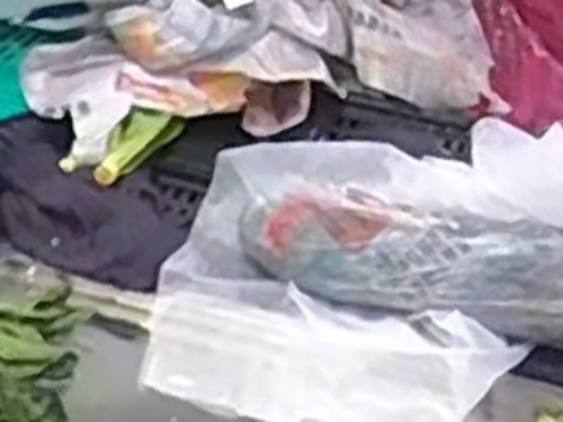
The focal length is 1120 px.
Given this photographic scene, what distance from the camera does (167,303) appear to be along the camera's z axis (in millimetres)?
919

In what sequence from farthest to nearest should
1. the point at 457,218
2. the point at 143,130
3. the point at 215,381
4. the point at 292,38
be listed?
the point at 292,38 > the point at 143,130 > the point at 457,218 > the point at 215,381

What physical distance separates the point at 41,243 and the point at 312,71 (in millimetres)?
364

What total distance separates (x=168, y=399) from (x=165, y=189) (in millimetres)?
273

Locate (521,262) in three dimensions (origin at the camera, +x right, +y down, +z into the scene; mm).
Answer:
(187, 40, 876)

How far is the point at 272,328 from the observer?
896mm

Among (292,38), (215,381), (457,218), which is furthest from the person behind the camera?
(292,38)

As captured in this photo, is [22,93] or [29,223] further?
[22,93]

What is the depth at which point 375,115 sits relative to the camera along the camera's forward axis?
1.220 m

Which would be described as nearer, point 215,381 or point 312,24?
point 215,381

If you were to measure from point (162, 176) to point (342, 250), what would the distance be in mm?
261

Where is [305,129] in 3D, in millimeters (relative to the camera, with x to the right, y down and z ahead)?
(25, -87, 1187)

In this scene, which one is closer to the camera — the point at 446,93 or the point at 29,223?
the point at 29,223

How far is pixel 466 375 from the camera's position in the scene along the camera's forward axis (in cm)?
85.3

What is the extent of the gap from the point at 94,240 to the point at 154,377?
0.140 m

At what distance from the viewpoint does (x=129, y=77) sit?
43.83 inches

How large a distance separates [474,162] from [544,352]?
20.8 centimetres

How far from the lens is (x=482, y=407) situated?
2.816 ft

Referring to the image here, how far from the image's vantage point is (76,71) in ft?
3.655

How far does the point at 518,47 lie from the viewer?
4.537 ft

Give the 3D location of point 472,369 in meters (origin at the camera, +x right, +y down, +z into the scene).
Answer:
(0.145, 0.120, 0.857)

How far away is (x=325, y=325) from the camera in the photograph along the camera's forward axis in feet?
2.923

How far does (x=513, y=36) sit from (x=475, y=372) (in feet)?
2.111
